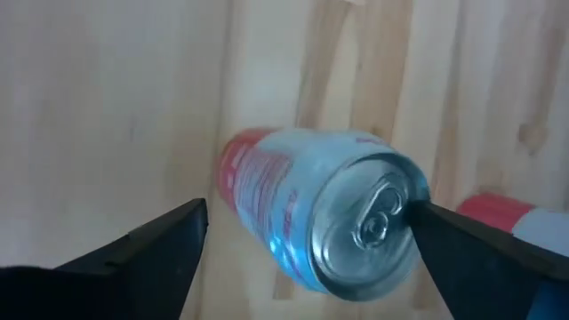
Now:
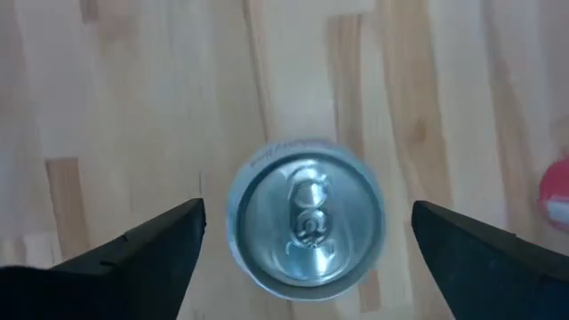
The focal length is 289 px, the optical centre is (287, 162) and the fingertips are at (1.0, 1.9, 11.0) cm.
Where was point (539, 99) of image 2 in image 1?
[476, 137]
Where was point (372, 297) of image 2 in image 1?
[286, 286]
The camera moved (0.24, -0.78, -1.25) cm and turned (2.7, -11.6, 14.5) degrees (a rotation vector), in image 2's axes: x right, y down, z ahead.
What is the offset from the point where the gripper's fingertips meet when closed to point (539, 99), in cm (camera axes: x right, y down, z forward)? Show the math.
Same point in image 1: (476, 137)
Lens distortion: small
Without the rotation = (476, 137) rotated by (-2.7, 11.6, -14.5) degrees = (557, 85)
Shift in x = 557 - 539 = 18 px
Pixels from centre = 557 - 287 = 270 px
Depth = (focal length · move right - pixels from centre · move ahead) / shift = (289 · 0.24 - 270 · (-1.25)) / 18 = (69.36 - (-337.5)) / 18 = 406.86 / 18 = 22.6 cm
Right of the camera ≈ 20.0 cm
Down from the camera ≈ -5.1 cm
Offset = (right, down, depth) - fingertips = (20.0, -5.1, 22.6) - (1.0, 1.9, 11.0) = (19.0, -7.0, 11.6) cm
Would the fingertips close on that exact spot? no
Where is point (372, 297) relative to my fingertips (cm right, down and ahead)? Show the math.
Same point in image 1: (286, 286)
Lens distortion: small
Without the rotation = (286, 286) rotated by (-2.7, 11.6, -14.5) degrees = (380, 295)
Shift in x = 380 - 372 = 8 px, too small to triangulate
Depth ≈ 23.2 cm
Right of the camera ≈ 7.0 cm
Down from the camera ≈ 10.9 cm
Offset = (right, down, depth) - fingertips = (7.0, 10.9, 23.2) - (1.0, 1.9, 11.0) = (6.0, 9.0, 12.2) cm
Would the fingertips close on that exact spot? no
